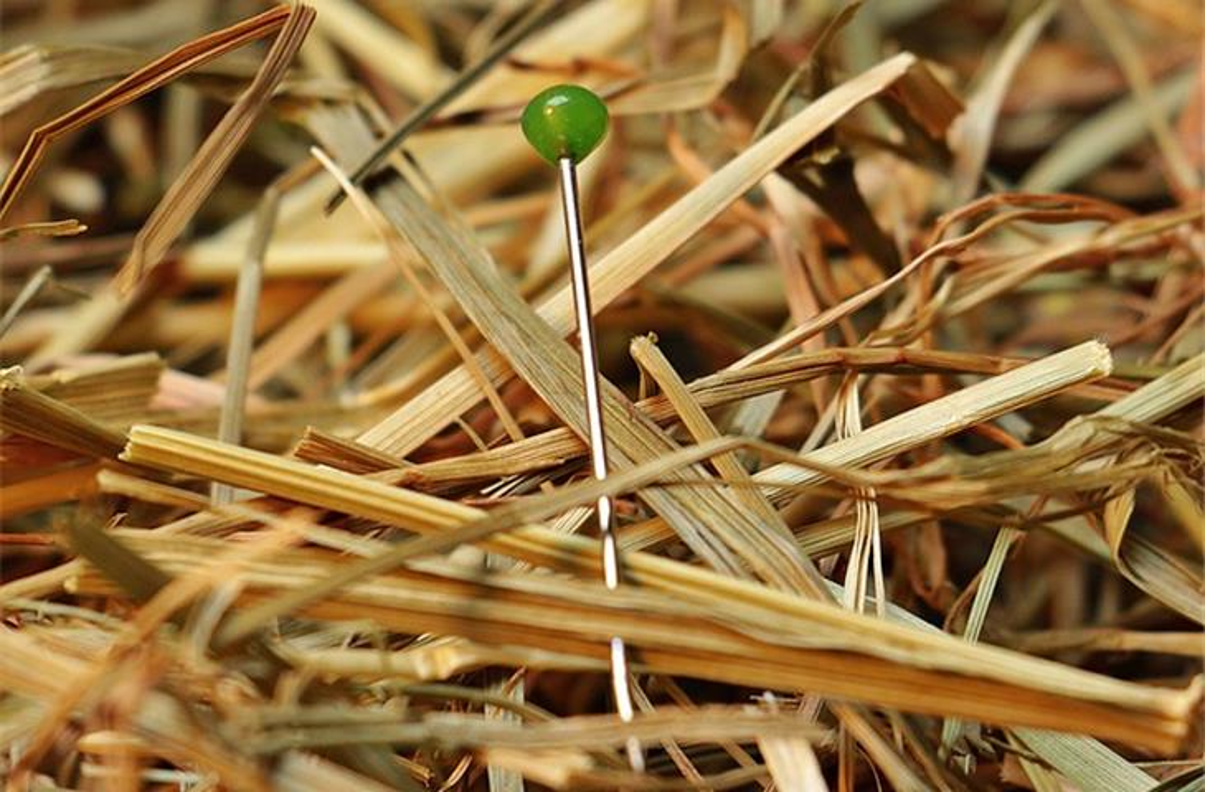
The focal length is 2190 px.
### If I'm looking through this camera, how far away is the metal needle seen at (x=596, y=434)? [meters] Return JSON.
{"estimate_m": 0.105}

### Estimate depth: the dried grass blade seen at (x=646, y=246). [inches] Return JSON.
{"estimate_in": 4.6}

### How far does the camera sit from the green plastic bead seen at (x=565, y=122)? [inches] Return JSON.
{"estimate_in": 4.3}

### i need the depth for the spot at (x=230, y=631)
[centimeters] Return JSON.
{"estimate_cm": 9.2}

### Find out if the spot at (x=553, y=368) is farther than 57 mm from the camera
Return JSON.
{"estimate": true}

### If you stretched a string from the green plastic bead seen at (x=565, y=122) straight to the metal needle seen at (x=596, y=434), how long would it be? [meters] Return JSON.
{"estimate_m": 0.016}

